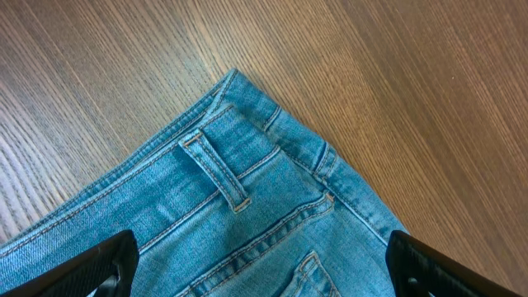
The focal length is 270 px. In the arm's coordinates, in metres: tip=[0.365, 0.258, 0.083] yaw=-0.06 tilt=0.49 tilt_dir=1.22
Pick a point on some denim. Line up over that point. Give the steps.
Denim: pixel (259, 221)
Going straight down, the gripper lands at: (242, 197)
Error right in the image ≈ 0.010 m
Error up in the image ≈ -0.013 m
Image right, in the arm's axes = (cos(yaw), sin(yaw)) = (cos(-0.06), sin(-0.06)) = (0.998, -0.060)
Image up, in the arm's axes = (-sin(yaw), cos(yaw)) = (0.060, 0.998)
Move = error right · image right + error up · image up = 0.010 · (0.998, -0.060) + (-0.013) · (0.060, 0.998) = (0.009, -0.014) m
New position = tip + move = (0.365, 0.258) + (0.009, -0.014) = (0.374, 0.244) m
Length of the move = √(0.009² + (-0.014)²) = 0.017 m
Already lined up (within 0.02 m)? 0.017 < 0.02, so yes
